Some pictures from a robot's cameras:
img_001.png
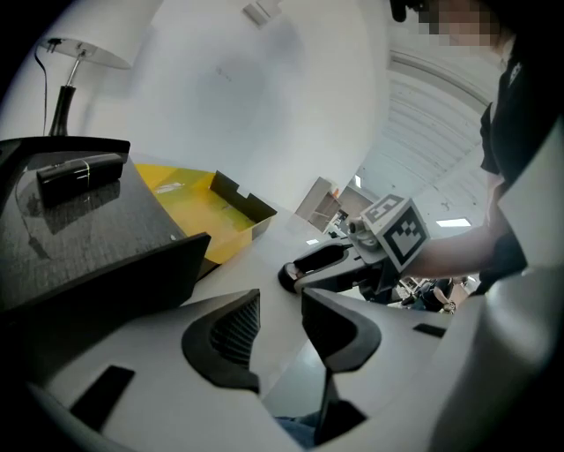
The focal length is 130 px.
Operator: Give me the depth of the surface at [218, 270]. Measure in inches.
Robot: 5.7 inches.
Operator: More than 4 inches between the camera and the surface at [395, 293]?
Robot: Yes.
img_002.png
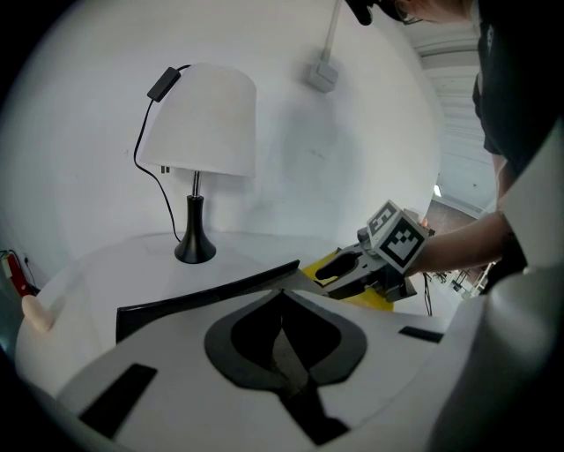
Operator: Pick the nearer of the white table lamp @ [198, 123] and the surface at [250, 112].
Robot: The white table lamp @ [198, 123].
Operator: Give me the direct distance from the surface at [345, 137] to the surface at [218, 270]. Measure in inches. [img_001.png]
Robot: 51.9 inches.
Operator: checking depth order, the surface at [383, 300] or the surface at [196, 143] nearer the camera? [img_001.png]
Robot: The surface at [383, 300].
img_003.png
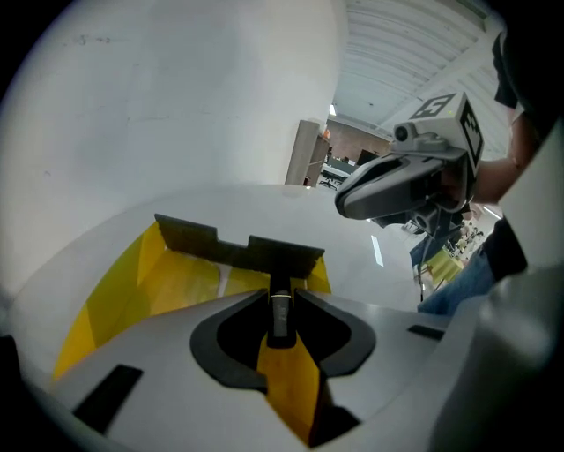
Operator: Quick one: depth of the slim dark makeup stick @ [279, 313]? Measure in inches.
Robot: 3.7 inches.
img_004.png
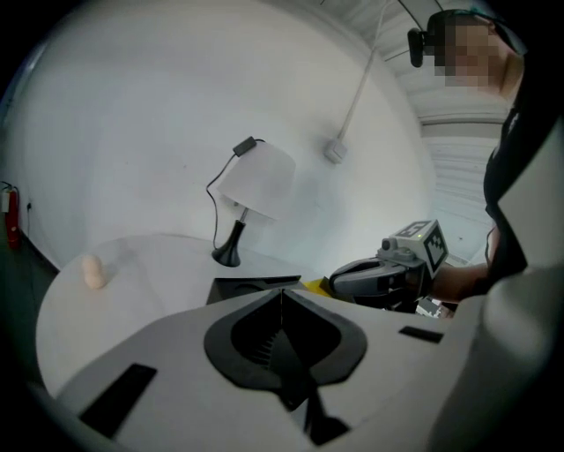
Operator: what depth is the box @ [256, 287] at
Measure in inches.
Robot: 9.2 inches.
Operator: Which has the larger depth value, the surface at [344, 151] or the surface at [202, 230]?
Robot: The surface at [344, 151].
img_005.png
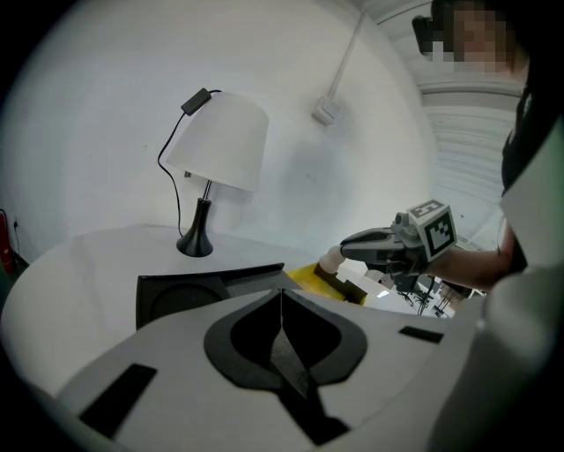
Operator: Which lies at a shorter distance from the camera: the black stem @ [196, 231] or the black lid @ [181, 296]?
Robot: The black lid.
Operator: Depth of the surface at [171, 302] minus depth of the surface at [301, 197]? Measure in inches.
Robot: -17.0 inches.
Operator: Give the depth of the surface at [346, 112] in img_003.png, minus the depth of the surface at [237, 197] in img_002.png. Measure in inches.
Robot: 121.4 inches.
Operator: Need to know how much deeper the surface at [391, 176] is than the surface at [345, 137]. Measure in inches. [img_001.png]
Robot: 74.8 inches.
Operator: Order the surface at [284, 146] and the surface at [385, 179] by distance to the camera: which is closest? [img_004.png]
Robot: The surface at [284, 146].
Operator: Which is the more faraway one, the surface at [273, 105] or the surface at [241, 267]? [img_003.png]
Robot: The surface at [273, 105].
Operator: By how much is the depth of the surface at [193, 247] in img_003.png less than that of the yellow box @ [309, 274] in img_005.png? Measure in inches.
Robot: 11.4 inches.
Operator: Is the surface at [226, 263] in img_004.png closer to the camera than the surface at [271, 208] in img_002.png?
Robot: Yes.
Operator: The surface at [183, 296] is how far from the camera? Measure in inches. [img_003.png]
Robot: 4.2 inches.
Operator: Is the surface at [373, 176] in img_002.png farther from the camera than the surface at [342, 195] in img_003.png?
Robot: Yes.
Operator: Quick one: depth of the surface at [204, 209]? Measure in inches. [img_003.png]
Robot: 9.3 inches.
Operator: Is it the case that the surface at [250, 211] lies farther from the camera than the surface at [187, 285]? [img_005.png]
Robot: Yes.
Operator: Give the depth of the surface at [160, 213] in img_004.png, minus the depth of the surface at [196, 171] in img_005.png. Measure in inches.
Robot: 8.5 inches.
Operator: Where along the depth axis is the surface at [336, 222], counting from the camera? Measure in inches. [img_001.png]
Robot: 157.1 inches.
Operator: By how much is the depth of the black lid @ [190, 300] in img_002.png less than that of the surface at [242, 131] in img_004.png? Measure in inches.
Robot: 12.6 inches.
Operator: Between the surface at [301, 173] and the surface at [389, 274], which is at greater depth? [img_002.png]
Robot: The surface at [301, 173].
